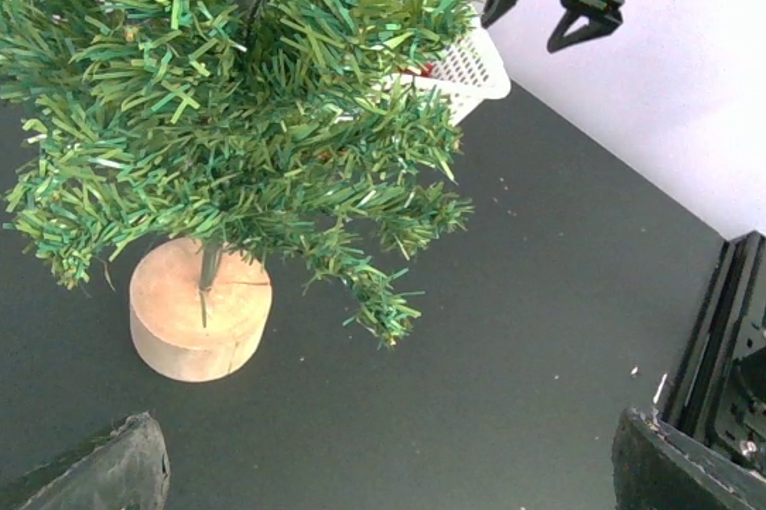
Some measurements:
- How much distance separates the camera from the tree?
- 20.9 cm
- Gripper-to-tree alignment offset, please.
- Left: 7.2 cm, then up: 3.5 cm
